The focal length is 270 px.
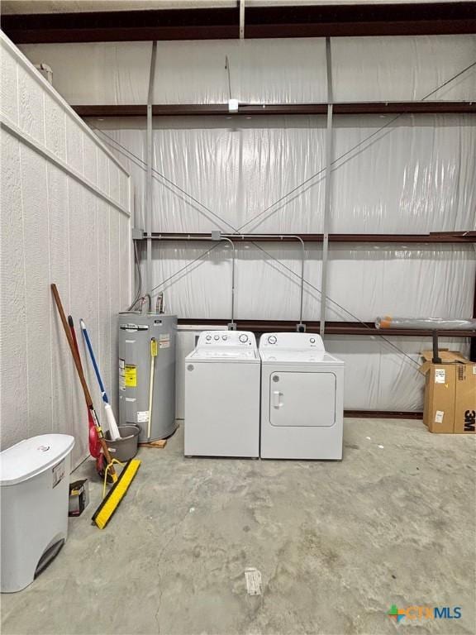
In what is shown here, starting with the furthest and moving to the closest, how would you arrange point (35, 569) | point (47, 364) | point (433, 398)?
point (433, 398), point (47, 364), point (35, 569)

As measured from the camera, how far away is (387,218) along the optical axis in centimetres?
281

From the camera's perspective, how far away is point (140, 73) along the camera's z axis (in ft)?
9.04

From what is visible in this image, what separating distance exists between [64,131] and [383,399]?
358 centimetres

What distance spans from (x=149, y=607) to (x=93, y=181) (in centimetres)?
254

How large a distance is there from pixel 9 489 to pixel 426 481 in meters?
2.40

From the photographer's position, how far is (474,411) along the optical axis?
8.32ft

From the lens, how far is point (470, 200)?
2.80 metres

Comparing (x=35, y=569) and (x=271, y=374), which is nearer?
(x=35, y=569)

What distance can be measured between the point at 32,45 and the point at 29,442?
3874mm

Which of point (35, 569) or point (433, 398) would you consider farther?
point (433, 398)

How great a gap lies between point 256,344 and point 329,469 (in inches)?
46.4

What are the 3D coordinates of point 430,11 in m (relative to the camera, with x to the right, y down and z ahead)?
(1.70, -2.70, 2.38)

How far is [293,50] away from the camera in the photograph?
270 cm

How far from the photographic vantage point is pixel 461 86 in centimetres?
273

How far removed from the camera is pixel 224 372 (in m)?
2.02

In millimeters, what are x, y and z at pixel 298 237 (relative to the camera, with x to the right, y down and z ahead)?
(610, -801, 2717)

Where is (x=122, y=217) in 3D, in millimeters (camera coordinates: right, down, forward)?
(-1114, -970, 2613)

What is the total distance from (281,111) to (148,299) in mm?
2242

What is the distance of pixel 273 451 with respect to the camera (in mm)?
2080

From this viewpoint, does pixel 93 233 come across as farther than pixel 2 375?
Yes

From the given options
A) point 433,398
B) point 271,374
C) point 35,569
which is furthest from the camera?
point 433,398

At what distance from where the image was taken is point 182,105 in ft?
8.55
